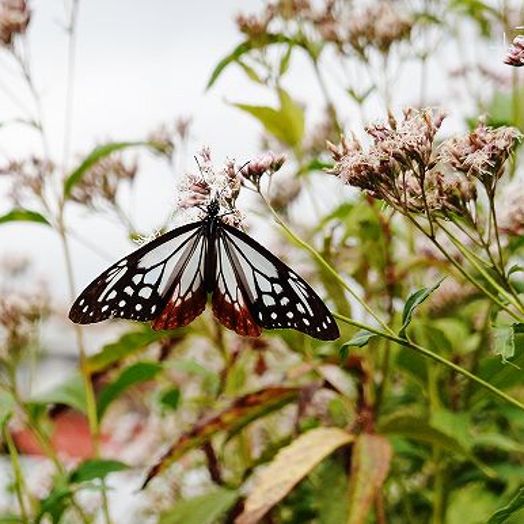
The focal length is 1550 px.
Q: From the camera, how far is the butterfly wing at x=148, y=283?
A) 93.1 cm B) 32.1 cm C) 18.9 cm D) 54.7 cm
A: D
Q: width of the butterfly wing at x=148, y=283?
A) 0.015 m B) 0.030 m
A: B
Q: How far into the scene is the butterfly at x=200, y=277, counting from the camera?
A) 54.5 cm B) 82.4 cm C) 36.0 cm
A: A
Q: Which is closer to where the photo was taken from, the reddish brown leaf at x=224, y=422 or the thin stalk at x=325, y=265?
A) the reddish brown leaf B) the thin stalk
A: B
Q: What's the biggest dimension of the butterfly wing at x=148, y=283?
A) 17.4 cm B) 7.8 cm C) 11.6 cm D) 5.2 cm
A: D
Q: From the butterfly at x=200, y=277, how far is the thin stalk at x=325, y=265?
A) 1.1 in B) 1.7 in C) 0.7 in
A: B
